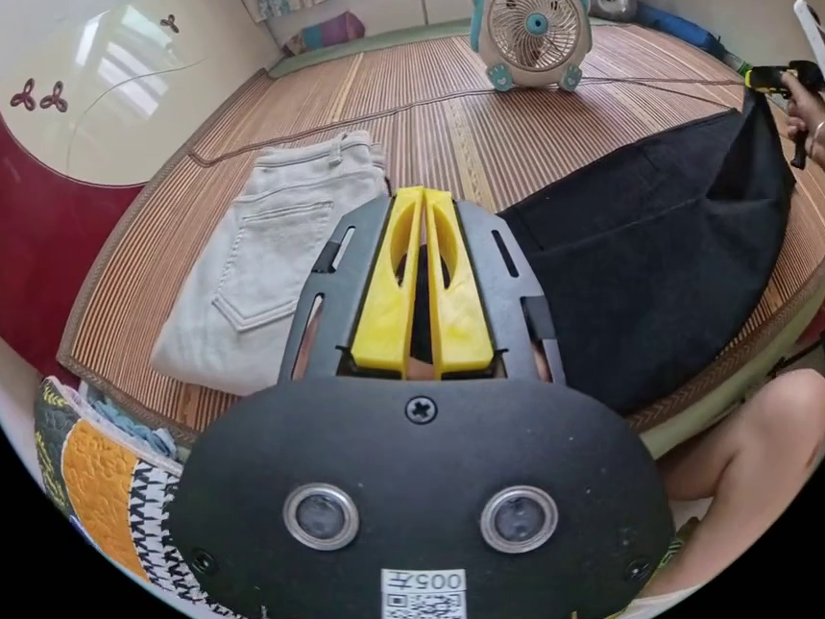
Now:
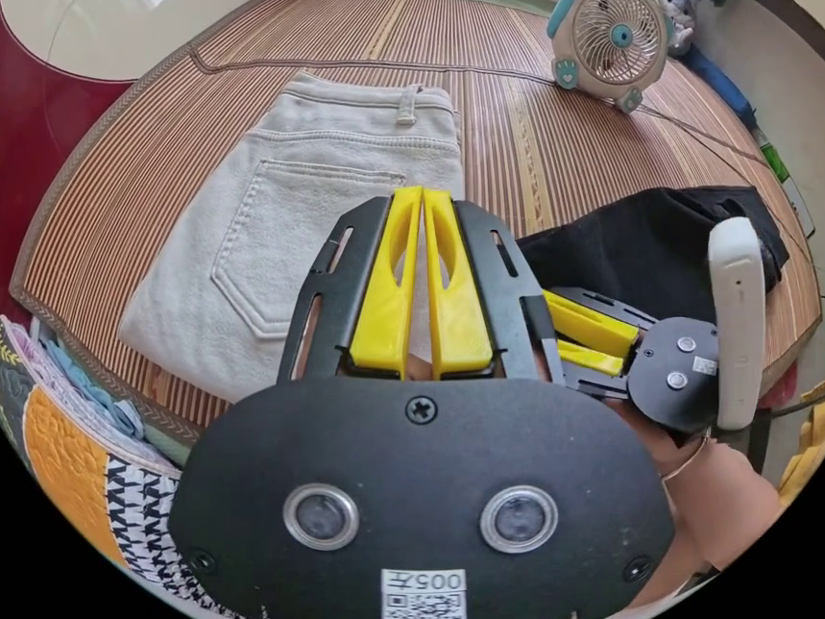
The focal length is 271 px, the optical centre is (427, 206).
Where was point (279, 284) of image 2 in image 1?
[254, 294]
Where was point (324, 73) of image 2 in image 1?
[297, 144]
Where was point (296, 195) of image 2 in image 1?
[265, 234]
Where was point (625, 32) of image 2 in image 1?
[538, 19]
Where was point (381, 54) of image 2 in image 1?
[342, 114]
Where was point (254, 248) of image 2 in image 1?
[239, 275]
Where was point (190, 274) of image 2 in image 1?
[198, 303]
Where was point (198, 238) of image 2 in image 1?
[204, 280]
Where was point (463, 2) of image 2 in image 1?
[412, 45]
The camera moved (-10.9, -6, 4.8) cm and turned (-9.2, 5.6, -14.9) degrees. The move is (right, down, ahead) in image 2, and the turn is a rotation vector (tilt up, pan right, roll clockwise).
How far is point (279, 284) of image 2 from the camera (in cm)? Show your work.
Match in image 1: (254, 294)
Lens distortion: too large to triangulate
Depth by eye ≈ 19.1 cm
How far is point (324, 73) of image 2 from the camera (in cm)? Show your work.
Match in image 1: (297, 144)
Lens distortion: too large to triangulate
Depth by eye ≈ 55.9 cm
